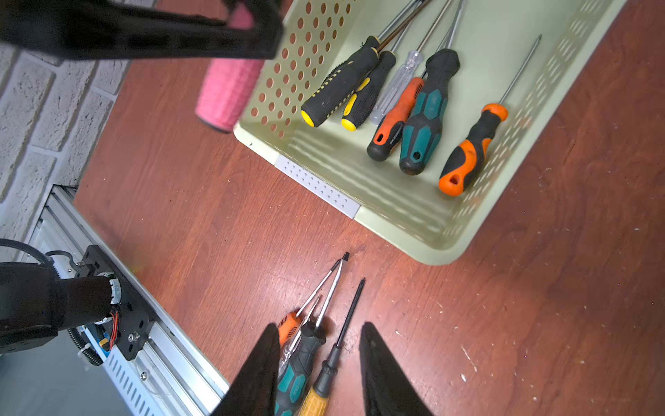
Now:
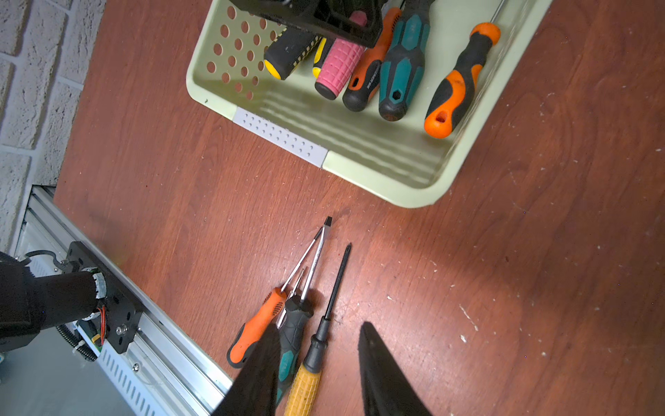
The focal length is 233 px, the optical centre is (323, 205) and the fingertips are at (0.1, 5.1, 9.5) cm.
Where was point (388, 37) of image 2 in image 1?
[411, 102]
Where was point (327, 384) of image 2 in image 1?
[333, 409]
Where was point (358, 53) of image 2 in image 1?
[384, 114]
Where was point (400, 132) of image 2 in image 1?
[415, 182]
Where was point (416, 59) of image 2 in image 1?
[435, 127]
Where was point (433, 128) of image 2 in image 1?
[447, 187]
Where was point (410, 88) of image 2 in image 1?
[429, 150]
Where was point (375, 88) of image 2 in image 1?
[397, 144]
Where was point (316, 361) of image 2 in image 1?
[325, 386]
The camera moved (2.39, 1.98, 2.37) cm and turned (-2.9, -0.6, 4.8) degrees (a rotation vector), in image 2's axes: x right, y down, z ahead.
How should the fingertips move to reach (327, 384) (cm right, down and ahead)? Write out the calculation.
Same point in image 1: (333, 409)
Lens distortion: small
Corrected for the turn = (333, 409) rotated by (2.9, 0.6, -4.8) degrees = (351, 388)
Disparity in x = 351 - 327 = 24 px
Pixels from centre = 351 - 323 = 28 px
Depth = (focal length × move right - pixels from centre × move ahead) / disparity = (233 × 2.39 - 28 × 2.37) / 24 = (556.87 - 66.36) / 24 = 490.51 / 24 = 20.4 cm
Right of the camera ≈ 0.3 cm
Down from the camera ≈ 14.6 cm
From the fingertips = (right, down, depth) - fingertips = (0.3, 14.6, 20.4) - (0.1, 5.1, 9.5) = (0.2, 9.5, 10.9) cm
Would closing now pinch that exact spot? no
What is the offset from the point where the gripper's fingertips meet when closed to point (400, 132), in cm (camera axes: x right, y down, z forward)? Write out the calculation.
Same point in image 1: (415, 182)
Lens distortion: small, but non-square pixels can throw off triangulation
Depth by eye ≈ 19.9 cm
Right of the camera ≈ 6.5 cm
Down from the camera ≈ -5.8 cm
From the fingertips = (right, down, depth) - fingertips = (6.5, -5.8, 19.9) - (0.1, 5.1, 9.5) = (6.4, -10.9, 10.4) cm
Would closing now pinch that exact spot? no
